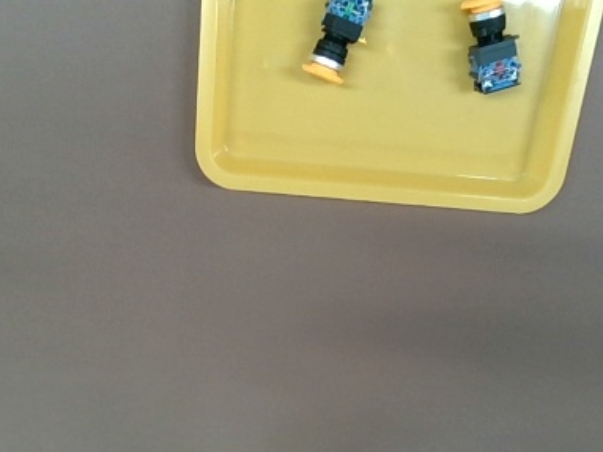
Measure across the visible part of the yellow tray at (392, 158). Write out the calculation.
Actual size ≈ 33.5 cm
Opposite edges: (201, 21), (593, 53)
Size in pixels = √((593 − 201)² + (53 − 21)²) = 393 px
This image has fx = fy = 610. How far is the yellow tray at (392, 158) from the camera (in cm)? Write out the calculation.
Distance = focal length × actual size / size in pixels = 610 × 33.5 / 393 = 52.0 cm
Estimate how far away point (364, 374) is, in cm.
63.7
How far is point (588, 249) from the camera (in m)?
0.59
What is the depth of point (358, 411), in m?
0.65
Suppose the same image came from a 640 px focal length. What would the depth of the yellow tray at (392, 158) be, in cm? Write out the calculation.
Distance = focal length × actual size / size in pixels = 640 × 33.5 / 393 = 54.6 cm
